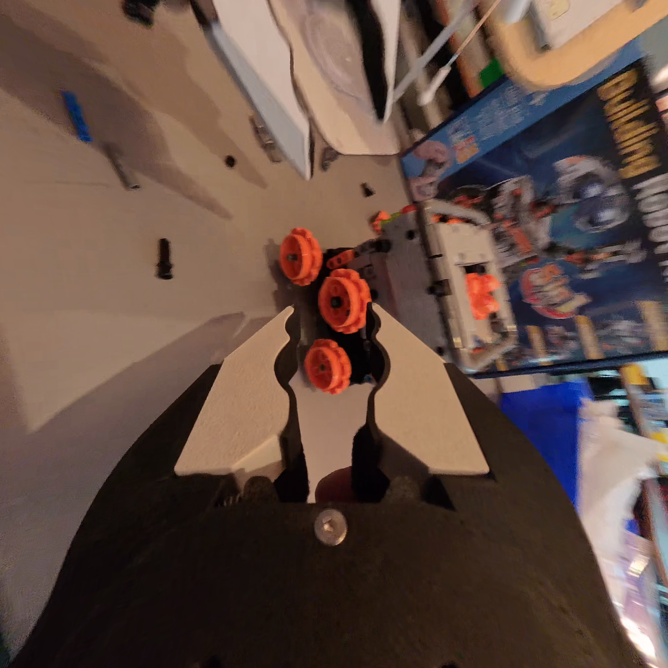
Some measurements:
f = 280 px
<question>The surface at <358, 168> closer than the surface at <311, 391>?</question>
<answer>No.</answer>
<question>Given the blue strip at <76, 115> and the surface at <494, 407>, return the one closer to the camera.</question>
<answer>The surface at <494, 407>.</answer>
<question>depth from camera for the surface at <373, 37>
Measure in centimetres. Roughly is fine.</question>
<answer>Around 12 centimetres.</answer>
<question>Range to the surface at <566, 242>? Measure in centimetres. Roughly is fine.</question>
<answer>Around 29 centimetres.</answer>
